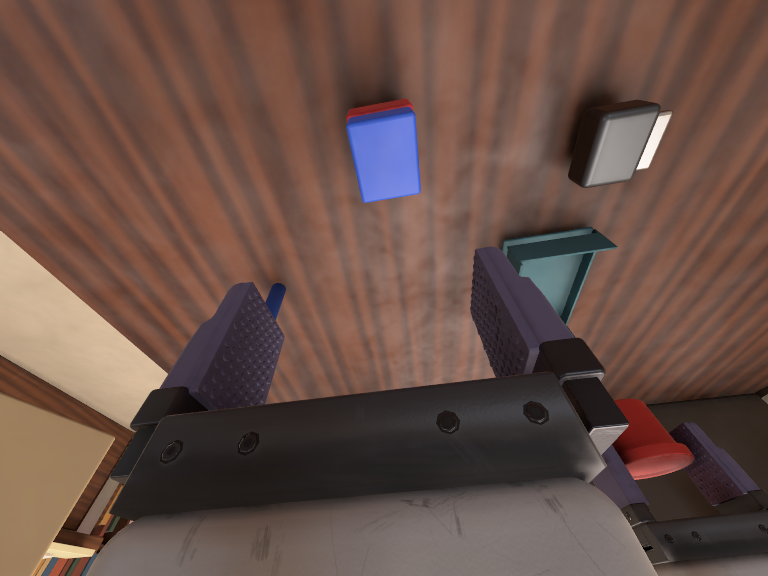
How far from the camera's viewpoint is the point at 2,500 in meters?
0.169

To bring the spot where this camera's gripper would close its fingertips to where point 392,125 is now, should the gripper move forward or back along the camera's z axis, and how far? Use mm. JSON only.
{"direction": "forward", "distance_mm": 58}

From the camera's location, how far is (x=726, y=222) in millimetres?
328

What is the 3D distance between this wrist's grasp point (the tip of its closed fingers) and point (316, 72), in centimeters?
20.5

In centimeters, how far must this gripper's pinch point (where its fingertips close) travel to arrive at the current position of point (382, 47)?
20.7

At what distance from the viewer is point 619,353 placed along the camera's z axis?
0.490 meters

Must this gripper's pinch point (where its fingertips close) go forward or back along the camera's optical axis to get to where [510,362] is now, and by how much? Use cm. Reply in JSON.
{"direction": "back", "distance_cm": 4.0}

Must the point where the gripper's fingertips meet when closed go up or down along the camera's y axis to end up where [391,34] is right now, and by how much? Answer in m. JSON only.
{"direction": "up", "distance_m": 0.195}

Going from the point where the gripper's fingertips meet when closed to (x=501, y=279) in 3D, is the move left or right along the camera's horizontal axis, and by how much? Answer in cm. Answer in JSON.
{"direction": "right", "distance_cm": 4.8}

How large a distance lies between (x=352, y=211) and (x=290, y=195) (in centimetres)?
6.5

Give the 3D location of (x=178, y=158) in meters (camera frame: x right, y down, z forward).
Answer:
(-0.191, -0.120, 0.261)

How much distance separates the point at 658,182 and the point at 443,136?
0.237 meters

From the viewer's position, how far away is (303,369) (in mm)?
484

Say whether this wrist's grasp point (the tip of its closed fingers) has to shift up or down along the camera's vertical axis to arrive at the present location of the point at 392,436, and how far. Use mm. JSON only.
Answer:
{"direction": "down", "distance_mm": 26}

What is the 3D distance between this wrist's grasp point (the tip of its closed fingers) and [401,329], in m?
0.303

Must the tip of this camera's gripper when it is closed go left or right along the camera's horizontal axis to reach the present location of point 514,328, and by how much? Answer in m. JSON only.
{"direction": "right", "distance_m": 0.046}

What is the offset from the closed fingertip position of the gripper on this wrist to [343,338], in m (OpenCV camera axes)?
(-0.056, 0.074, 0.304)

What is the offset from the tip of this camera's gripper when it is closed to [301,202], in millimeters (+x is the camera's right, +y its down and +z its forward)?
(-79, -93, 161)

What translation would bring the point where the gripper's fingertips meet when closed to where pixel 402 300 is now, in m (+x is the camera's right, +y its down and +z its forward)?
(0.033, 0.013, 0.257)
